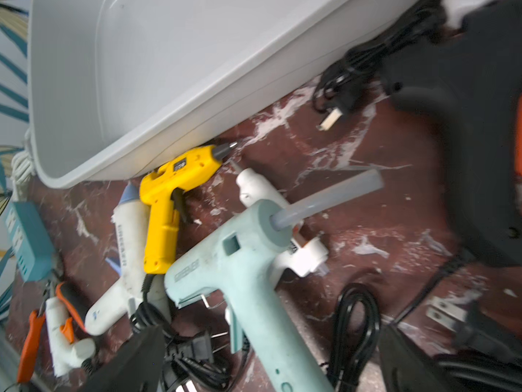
Query: Which side of the yellow gun at x=167, y=195 do I nudge, left or right, so it ends up farther from the middle of the image?
Result: right
Query: After rotating the image 180 degrees, is the large teal glue gun at x=246, y=255 on the left or right of the yellow gun at x=167, y=195?
Result: left
Query: Would a depth camera at this viewpoint give the yellow gun at x=167, y=195 a lesser depth reading than the large teal glue gun at x=246, y=255?
Result: no
Query: Leaving out the nearer of the yellow gun at x=167, y=195 and the large teal glue gun at x=246, y=255 to the camera, is the yellow gun at x=167, y=195 the one left?
Result: yes
